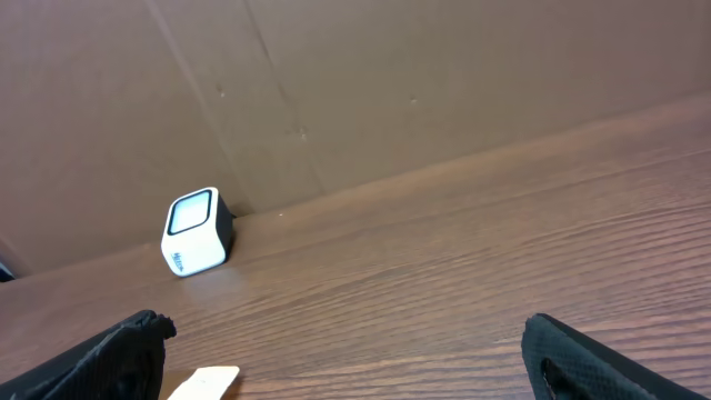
**Give me the direct distance from the scanner at (197, 231) to the brown cardboard wall at (446, 90).**
It's about 43.9 cm.

**Give me the direct distance from the spot at pixel (233, 227) to the spot at pixel (621, 117).**
It's about 66.9 cm.

**Give me the direct distance from the spot at pixel (353, 353) to the spot at pixel (459, 383).**
It's about 9.6 cm.

**Give me the direct distance from the spot at pixel (666, 190) to the spot at pixel (426, 22).**
It's about 36.3 cm.

**How far is the brown cardboard wall at (446, 90) from where the picture was taken?**
The camera is 56.5 cm from the brown cardboard wall at (446, 90).

